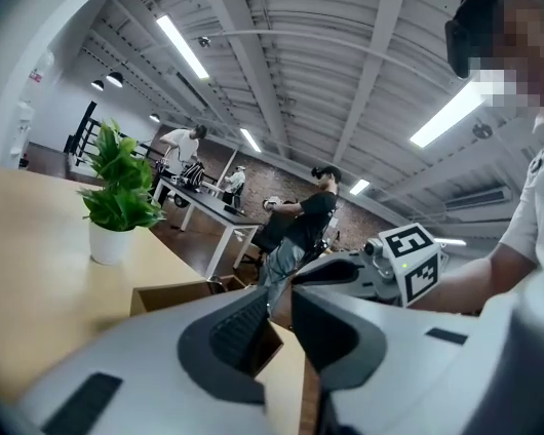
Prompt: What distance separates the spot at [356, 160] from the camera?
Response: 3.25 m.

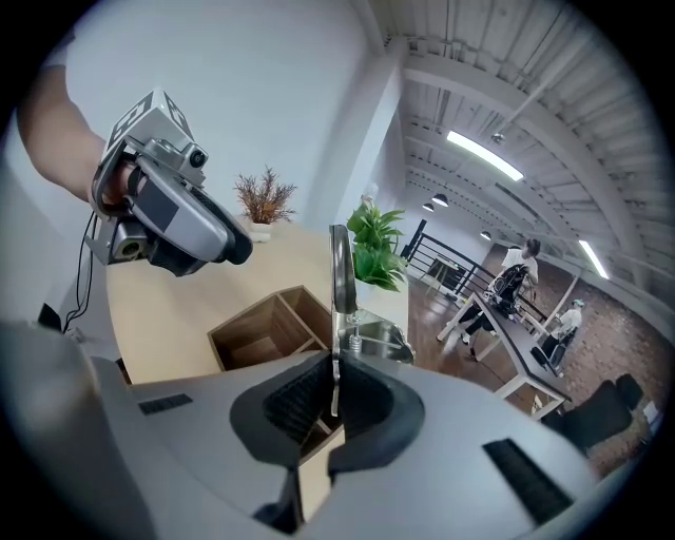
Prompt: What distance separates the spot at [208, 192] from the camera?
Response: 0.61 m.

